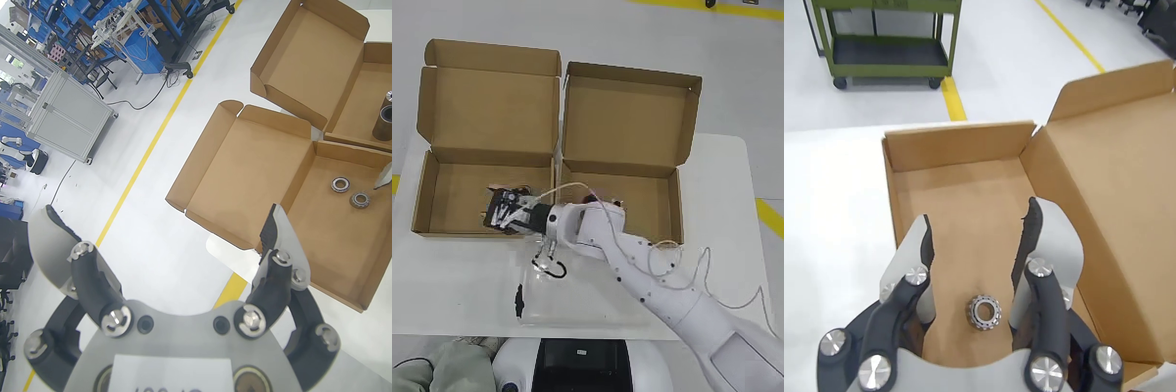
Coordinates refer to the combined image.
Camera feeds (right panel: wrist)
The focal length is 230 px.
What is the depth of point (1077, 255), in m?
0.09
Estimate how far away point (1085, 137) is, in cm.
29.9
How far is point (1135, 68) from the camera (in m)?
0.28
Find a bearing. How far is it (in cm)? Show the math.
Position in the image: (984, 313)
Opposite edges: (966, 312), (1001, 312)
Size in pixels = 1001 - 966 = 35 px
Real size ≈ 3.7 cm
Distance = focal length × real size / size in pixels = 230 × 3.7 / 35 = 24.3 cm
